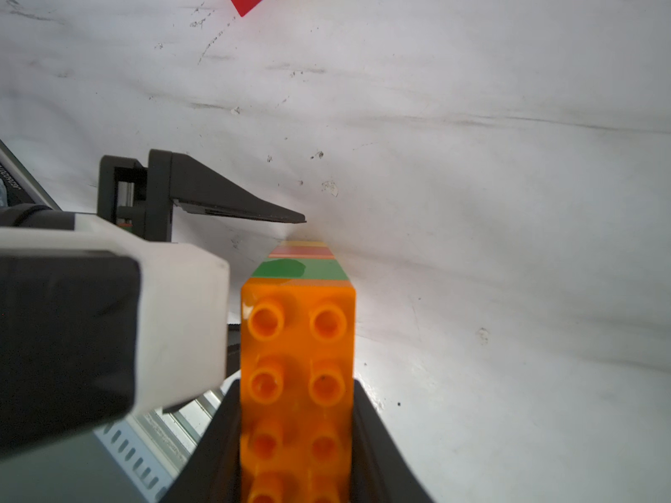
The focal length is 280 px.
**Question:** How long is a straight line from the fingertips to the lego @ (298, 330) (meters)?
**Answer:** 0.034m

